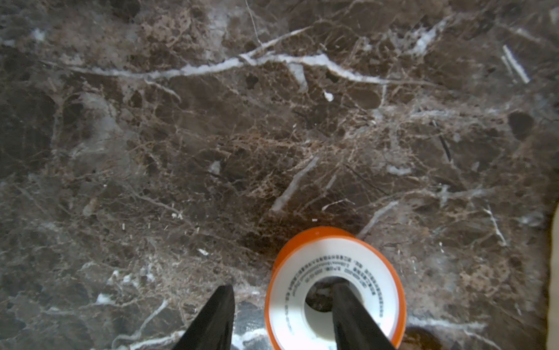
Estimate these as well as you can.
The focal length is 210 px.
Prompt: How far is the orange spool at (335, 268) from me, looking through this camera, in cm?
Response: 10.5

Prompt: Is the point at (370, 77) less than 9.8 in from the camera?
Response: Yes

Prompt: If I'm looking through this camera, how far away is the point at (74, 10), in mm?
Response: 134

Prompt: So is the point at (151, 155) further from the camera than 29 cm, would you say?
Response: No

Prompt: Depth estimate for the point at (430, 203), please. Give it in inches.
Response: 5.0

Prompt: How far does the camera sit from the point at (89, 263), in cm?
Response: 13.1

